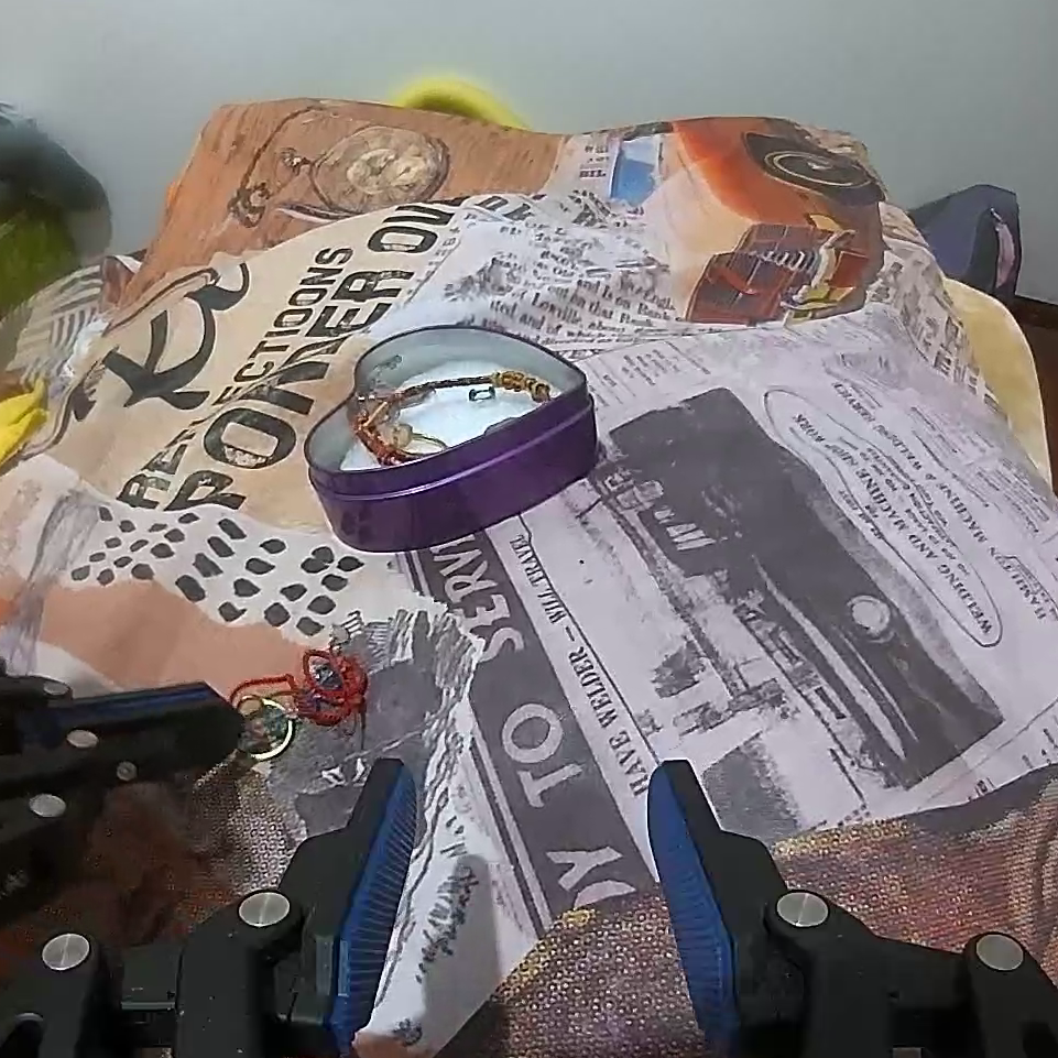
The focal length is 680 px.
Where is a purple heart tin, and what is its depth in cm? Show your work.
Location: (487, 479)
Edge pixels: (309, 476), (586, 384)
Span in pixels = √((586 - 309)² + (476 - 384)²) = 292 px
Real span ≈ 9.7 cm
Depth = focal length × real span / span in pixels = 680 × 9.7 / 292 = 22.6 cm
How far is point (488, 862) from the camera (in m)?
0.151
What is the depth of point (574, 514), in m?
0.225
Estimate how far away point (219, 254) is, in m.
0.488
